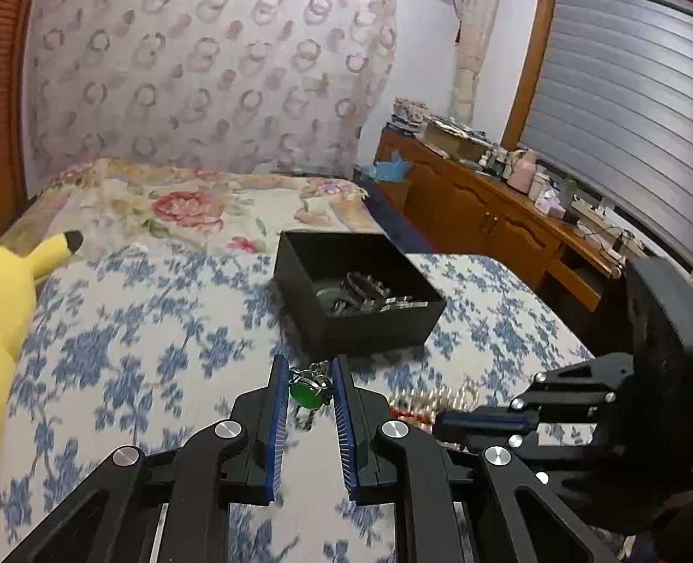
**How much further from the camera does the cluttered wooden sideboard seen at (492, 215) appear to be than the point at (408, 387) (m)? A rough figure will do.**
1.26 metres.

**Give the pixel coordinates of any beads.**
(449, 392)

**the point at (104, 279) or the point at (214, 164) nearer to camera**
The point at (104, 279).

**How far does the camera sit from the point at (433, 297) (m)? A rough figure will do.**
0.32 metres.

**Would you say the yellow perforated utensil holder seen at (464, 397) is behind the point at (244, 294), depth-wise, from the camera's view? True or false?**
Not in this picture.

